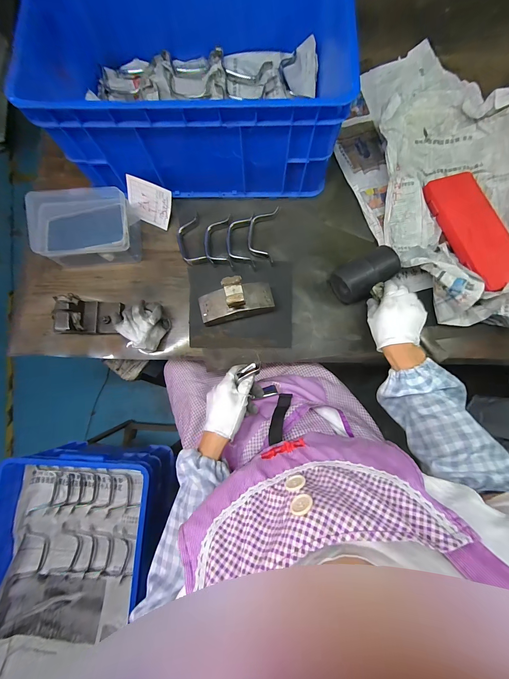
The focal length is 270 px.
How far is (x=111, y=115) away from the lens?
40.8 centimetres

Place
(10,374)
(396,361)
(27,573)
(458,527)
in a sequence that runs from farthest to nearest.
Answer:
1. (10,374)
2. (27,573)
3. (396,361)
4. (458,527)

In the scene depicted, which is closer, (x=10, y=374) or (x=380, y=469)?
(x=380, y=469)

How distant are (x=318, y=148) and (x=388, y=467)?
509 mm

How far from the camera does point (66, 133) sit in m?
0.440

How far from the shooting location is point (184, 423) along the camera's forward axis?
1.926ft

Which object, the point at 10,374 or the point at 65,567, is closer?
the point at 65,567

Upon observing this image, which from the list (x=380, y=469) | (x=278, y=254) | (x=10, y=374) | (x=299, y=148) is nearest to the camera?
(x=380, y=469)

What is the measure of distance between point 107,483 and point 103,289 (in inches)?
19.58

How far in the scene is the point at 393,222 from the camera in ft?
1.843

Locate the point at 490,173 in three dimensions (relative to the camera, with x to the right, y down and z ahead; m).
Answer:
(0.485, -0.340, 0.552)

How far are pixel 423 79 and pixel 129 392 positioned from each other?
1561 millimetres

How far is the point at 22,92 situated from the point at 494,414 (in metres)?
1.686

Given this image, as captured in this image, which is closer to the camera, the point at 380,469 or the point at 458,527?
the point at 458,527

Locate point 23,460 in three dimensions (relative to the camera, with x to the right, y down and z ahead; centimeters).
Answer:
(-53.9, 28.3, 62.7)

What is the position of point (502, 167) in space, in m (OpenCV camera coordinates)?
(0.500, -0.347, 0.543)

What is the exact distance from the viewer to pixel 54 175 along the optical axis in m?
0.602

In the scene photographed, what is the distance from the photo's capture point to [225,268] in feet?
1.834

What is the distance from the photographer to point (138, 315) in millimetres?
495

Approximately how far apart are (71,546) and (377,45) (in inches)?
57.74

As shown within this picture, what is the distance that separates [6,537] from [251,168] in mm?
984

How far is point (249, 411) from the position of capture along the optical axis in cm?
45.0

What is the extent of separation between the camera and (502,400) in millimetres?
1132
